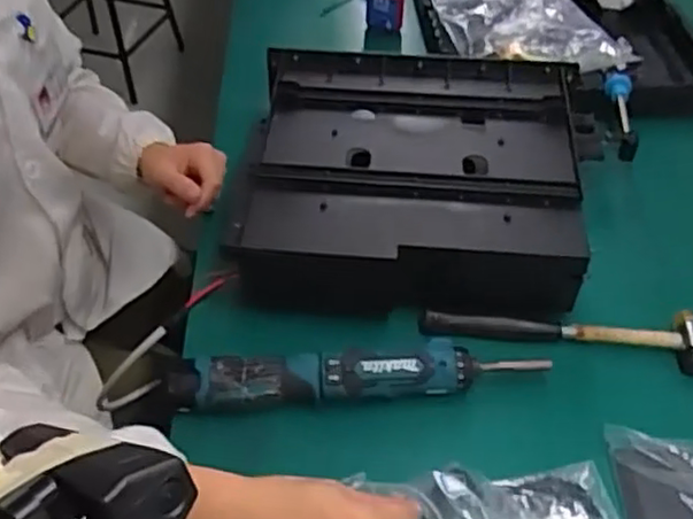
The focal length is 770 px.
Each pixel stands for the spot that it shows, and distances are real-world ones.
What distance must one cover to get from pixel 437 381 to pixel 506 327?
0.320ft

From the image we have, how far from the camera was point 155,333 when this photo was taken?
2.355 ft

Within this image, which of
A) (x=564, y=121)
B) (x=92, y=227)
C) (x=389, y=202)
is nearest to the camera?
(x=389, y=202)

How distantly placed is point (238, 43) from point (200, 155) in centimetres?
56.6

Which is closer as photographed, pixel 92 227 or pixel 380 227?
pixel 380 227

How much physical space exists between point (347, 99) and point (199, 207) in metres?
0.20

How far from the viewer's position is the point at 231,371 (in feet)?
2.15

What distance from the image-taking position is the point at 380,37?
113.8 cm

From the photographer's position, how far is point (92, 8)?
8.758 feet

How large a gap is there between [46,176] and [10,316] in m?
0.16

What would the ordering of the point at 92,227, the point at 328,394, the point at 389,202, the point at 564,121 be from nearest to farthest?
the point at 328,394 → the point at 389,202 → the point at 564,121 → the point at 92,227

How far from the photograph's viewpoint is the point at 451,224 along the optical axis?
2.316 ft

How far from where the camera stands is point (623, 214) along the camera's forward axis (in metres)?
0.86

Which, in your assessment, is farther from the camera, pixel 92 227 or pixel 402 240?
pixel 92 227

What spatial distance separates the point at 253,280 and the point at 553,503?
0.32 metres

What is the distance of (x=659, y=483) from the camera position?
594 mm

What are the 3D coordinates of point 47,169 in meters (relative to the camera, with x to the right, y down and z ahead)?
(-0.326, -0.098, 0.834)

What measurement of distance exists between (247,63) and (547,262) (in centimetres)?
79.2

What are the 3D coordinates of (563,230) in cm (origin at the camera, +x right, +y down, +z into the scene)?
(19.3, -2.6, 69.7)

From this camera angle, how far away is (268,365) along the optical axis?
0.66 meters

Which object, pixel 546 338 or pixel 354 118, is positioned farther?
pixel 354 118

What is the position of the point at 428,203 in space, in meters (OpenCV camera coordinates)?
(0.076, -0.052, 0.728)

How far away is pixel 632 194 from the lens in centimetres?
87.6
